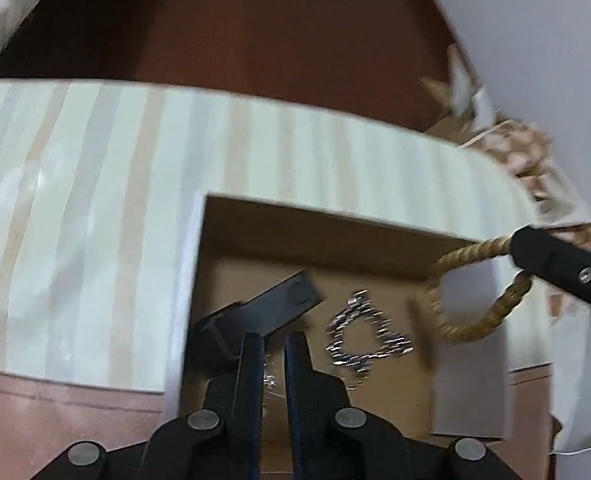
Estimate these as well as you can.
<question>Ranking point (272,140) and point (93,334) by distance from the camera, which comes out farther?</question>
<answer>Point (272,140) sits farther back.</answer>
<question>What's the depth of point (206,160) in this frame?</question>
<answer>0.259 m from the camera.</answer>
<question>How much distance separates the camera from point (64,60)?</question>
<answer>Roughly 0.756 m from the viewpoint.</answer>
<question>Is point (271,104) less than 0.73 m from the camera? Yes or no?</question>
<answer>Yes</answer>
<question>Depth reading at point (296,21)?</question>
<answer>Somewhere near 1.041 m.</answer>
